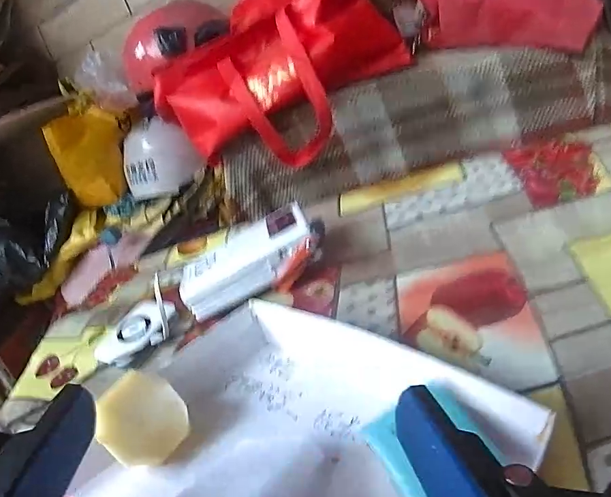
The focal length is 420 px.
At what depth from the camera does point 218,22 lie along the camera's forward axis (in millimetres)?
705

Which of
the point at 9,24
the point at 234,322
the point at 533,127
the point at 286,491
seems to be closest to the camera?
the point at 286,491

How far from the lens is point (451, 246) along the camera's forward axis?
14.83 inches

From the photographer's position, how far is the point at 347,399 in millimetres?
261

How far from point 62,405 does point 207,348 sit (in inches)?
8.78

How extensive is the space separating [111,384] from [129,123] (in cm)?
63.9

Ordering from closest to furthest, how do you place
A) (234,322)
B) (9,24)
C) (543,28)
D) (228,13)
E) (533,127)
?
(234,322), (543,28), (533,127), (228,13), (9,24)

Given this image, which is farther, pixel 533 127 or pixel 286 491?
pixel 533 127

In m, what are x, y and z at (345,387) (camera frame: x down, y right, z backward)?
(0.092, 0.028, -0.269)

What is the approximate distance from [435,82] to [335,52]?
153 millimetres

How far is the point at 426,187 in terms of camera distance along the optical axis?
1.539ft

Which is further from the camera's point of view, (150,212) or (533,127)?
(150,212)

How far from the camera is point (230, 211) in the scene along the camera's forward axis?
731mm

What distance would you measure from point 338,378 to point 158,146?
643 mm

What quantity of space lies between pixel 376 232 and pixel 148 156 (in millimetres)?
528

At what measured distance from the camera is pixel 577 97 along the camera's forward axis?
498 millimetres

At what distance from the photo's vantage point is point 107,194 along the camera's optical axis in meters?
0.821

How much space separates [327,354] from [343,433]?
5.9cm

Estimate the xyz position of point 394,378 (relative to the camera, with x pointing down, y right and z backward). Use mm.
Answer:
(76, 54, -237)

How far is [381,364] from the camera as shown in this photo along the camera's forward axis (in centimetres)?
24.3

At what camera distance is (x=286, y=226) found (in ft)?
1.332

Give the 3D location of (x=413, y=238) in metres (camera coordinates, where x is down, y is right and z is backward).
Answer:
(-0.011, 0.108, -0.411)

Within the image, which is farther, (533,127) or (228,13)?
(228,13)
